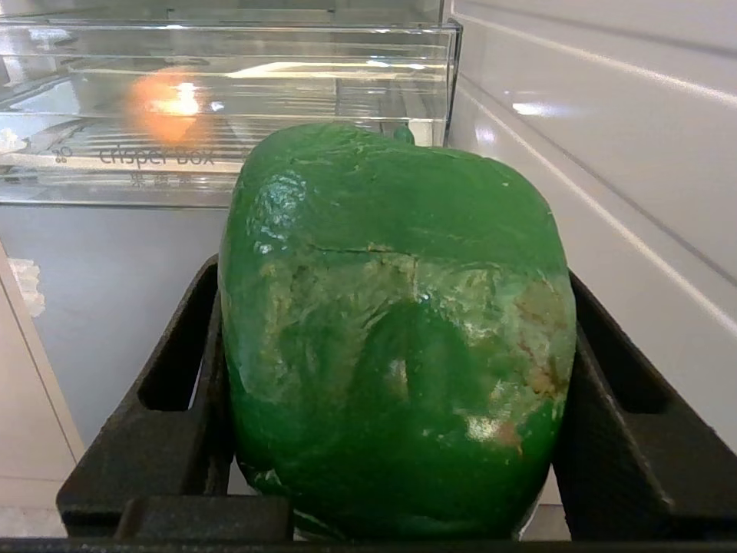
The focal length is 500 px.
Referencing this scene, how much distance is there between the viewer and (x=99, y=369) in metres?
0.731

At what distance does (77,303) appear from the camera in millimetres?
671

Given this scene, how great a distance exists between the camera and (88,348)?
0.710 meters

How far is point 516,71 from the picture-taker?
11.94 inches

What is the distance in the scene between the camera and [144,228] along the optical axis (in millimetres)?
609

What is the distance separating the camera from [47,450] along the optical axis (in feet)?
3.152

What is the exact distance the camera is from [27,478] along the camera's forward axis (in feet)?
3.300

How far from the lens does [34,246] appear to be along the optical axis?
626 millimetres

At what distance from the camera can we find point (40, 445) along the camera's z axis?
95.3 centimetres
